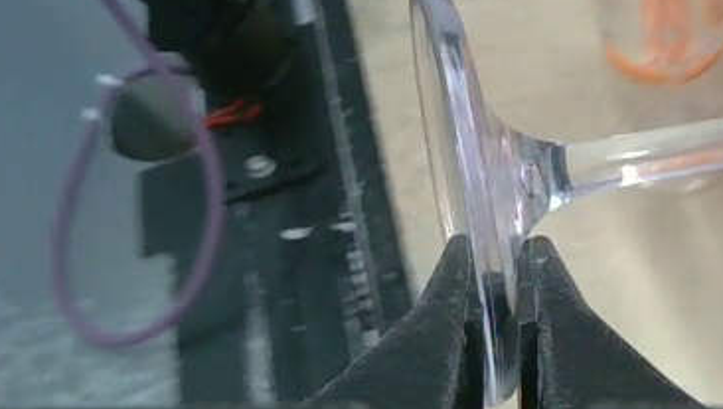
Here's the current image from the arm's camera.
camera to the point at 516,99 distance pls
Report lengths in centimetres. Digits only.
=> 51.2
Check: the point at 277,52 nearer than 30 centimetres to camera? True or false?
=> false
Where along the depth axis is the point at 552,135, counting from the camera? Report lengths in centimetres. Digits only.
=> 49.0
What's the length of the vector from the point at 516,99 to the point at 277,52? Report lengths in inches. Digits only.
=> 6.1
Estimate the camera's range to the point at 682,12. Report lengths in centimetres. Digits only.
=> 32.9
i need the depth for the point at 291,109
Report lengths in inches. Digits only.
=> 21.9
